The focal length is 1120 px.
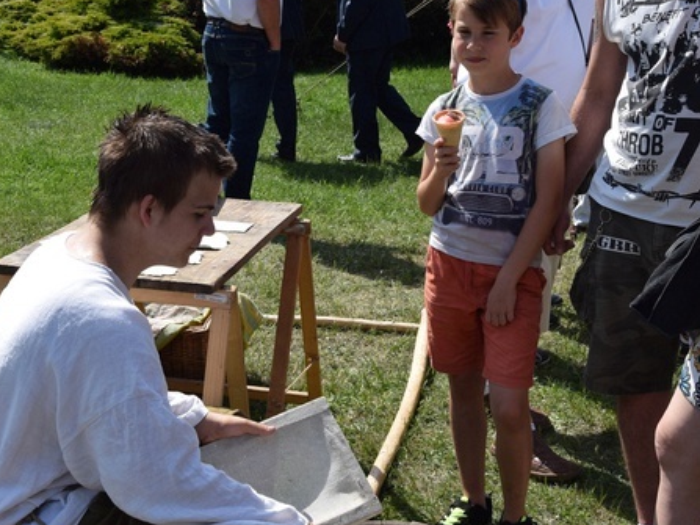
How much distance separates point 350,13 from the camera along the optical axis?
894cm

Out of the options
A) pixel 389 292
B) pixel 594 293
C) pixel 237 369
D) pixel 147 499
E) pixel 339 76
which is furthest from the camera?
pixel 339 76

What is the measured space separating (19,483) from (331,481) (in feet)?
2.76

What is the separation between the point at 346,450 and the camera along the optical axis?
284 centimetres

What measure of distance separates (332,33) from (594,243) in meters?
12.9

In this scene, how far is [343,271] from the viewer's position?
6383mm

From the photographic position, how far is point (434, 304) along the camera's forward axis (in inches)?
132

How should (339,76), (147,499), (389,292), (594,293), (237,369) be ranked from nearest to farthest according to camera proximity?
1. (147,499)
2. (594,293)
3. (237,369)
4. (389,292)
5. (339,76)

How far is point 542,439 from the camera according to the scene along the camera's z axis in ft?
13.9

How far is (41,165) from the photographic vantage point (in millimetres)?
8615

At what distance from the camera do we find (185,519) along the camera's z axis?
2.27 m

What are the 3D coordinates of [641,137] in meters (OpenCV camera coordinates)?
(0.74, -0.32, 2.88)

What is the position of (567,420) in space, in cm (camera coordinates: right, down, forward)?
(86, 63, 450)

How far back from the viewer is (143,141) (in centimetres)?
243

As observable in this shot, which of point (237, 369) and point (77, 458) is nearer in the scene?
point (77, 458)

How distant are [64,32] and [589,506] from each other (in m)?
11.8

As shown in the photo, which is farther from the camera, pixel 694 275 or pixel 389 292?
pixel 389 292

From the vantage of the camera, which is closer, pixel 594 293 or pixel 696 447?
pixel 696 447

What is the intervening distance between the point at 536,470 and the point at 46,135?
689 centimetres

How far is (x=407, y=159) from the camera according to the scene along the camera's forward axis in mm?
9353

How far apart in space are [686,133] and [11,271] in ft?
6.48

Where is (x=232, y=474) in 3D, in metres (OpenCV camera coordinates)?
(-0.29, 0.52, 2.78)

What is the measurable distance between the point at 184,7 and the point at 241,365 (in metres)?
12.5
